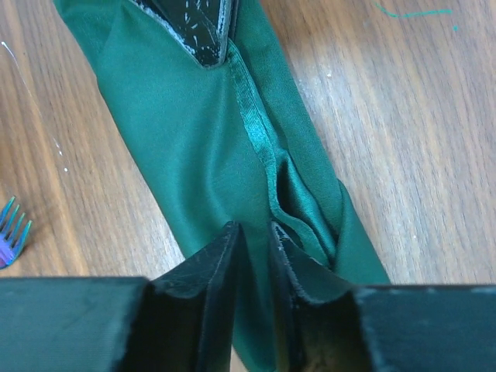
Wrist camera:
gripper tip distance to the napkin at x=185, y=147 = 5.0 cm.
